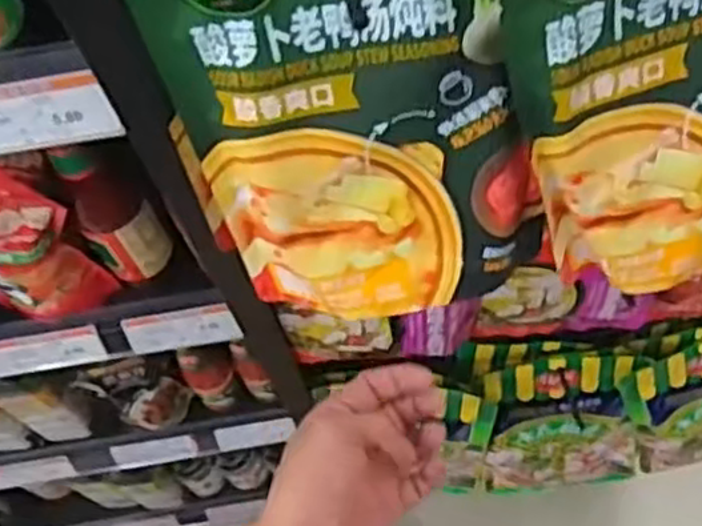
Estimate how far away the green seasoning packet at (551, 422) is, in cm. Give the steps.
Edges: (485, 455), (638, 455)
True size ≈ 16.6 cm
Apparent size = 638 - 485 = 153 px
Focal length ≈ 920 px
Distance from the camera = focal length * true size / apparent size = 920 * 16.6 / 153 = 99.8 cm
